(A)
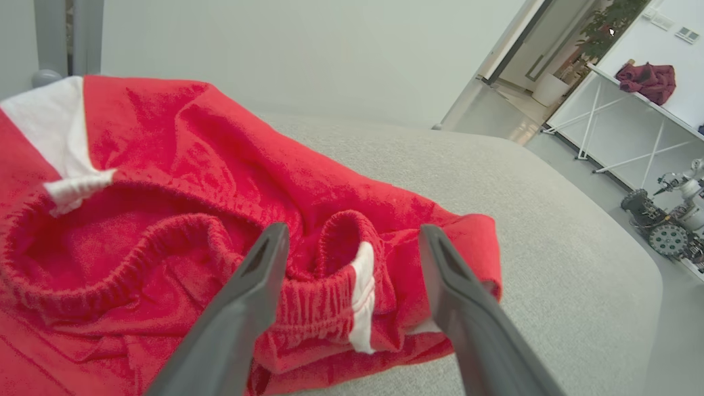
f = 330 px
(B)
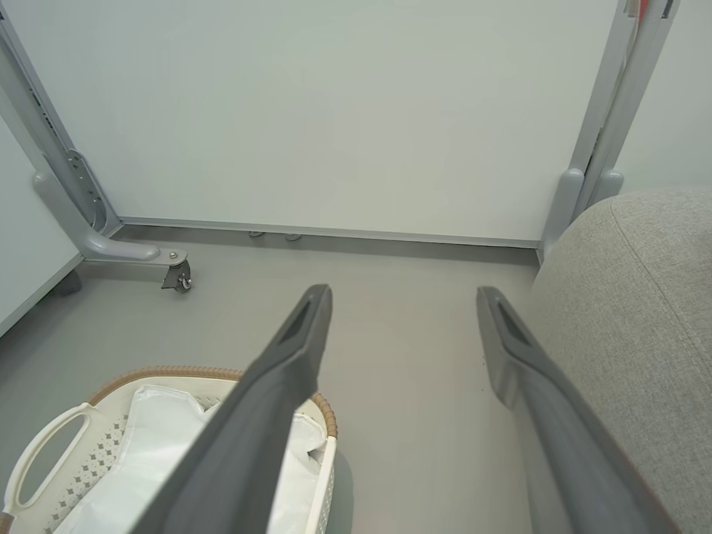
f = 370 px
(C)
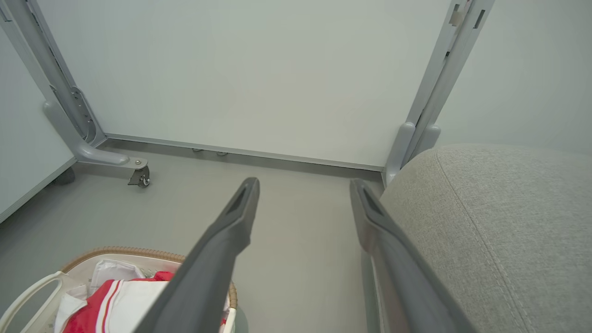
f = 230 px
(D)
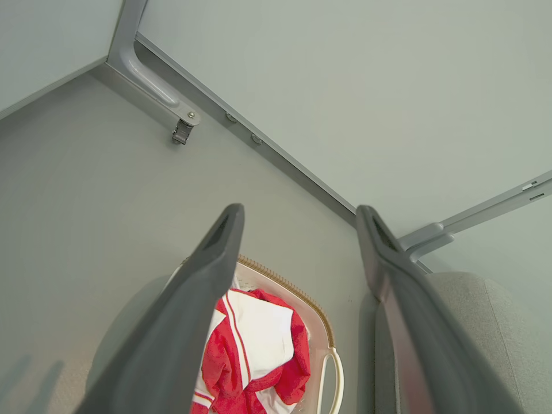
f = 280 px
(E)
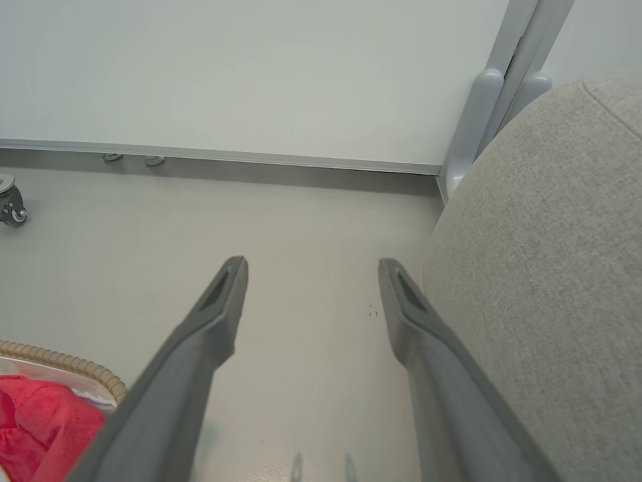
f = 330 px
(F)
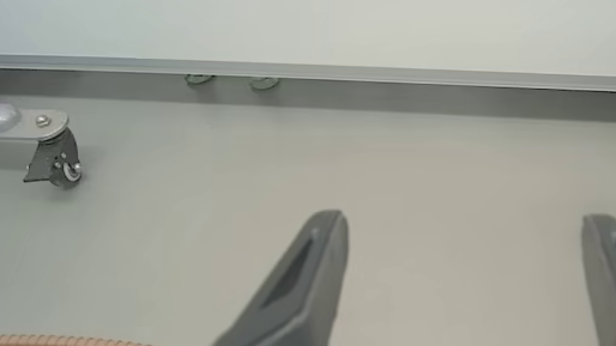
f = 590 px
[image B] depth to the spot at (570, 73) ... 52 cm.
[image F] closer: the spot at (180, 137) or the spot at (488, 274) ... The spot at (488, 274).
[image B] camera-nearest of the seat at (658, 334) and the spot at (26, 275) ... The seat at (658, 334).
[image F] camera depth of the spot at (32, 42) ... 81 cm.
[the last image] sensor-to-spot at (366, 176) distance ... 67 cm.
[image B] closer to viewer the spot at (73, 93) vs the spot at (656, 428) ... The spot at (656, 428).
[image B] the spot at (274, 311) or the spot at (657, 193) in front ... The spot at (657, 193).
